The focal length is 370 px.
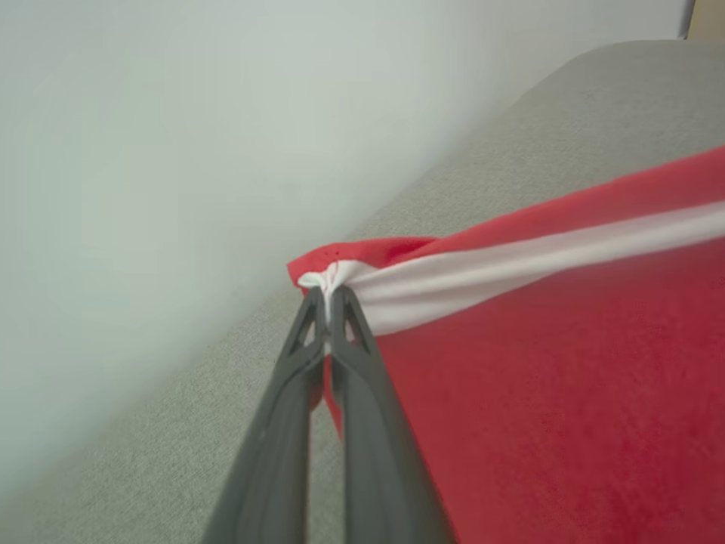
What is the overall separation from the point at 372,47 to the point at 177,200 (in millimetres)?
306

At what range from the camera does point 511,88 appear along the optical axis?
0.660 metres

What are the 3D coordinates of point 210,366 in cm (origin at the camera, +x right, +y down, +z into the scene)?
(-11.4, 7.2, 26.3)

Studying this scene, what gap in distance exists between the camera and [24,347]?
333mm

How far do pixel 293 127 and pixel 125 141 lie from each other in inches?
7.31

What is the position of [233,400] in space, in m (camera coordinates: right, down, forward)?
(-0.085, 0.085, 0.231)

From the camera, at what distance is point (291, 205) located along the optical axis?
0.477 metres

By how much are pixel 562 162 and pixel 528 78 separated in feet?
1.402

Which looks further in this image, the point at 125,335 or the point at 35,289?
the point at 125,335

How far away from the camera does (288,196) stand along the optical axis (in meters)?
0.468

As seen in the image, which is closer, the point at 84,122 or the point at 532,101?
the point at 84,122

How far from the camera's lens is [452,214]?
32.7cm

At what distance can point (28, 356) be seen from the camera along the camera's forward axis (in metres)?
0.338

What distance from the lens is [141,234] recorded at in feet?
1.223

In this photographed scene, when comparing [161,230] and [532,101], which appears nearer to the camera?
[161,230]

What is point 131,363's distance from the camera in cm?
41.0

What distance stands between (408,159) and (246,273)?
0.971 feet

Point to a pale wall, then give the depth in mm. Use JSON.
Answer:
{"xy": [29, 151], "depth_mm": 291}
